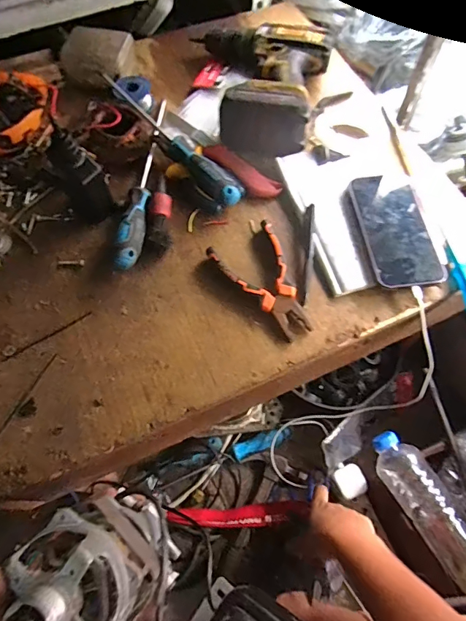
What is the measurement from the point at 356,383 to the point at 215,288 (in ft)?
1.10

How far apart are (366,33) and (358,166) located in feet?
1.16

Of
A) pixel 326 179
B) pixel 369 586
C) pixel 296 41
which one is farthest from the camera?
pixel 296 41

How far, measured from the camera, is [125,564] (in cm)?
28.5

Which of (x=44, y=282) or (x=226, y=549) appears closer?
(x=44, y=282)

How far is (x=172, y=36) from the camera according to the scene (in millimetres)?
708

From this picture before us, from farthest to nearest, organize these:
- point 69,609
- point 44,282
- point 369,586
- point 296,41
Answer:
point 296,41 > point 44,282 > point 369,586 > point 69,609

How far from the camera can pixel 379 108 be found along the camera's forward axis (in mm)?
637

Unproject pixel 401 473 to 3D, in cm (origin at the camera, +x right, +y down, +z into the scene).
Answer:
(23.4, 22.7, 59.4)

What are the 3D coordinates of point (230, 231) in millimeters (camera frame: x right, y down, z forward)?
(-3, -100, 543)

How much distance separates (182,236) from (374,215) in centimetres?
23.9

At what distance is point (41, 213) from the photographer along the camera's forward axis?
1.821 feet

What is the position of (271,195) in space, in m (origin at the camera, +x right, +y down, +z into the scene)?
(0.050, -0.150, 0.557)

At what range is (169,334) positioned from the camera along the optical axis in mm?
483

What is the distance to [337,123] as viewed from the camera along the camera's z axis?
596mm

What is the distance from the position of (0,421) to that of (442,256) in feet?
1.73

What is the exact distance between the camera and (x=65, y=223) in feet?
1.80

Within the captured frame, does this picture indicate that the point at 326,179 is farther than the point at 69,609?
Yes

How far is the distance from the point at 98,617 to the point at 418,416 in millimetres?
621

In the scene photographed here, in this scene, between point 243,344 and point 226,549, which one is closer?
point 243,344

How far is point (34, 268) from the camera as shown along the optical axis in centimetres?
51.9

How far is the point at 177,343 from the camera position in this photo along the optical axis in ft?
1.57

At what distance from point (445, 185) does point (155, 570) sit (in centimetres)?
58.4
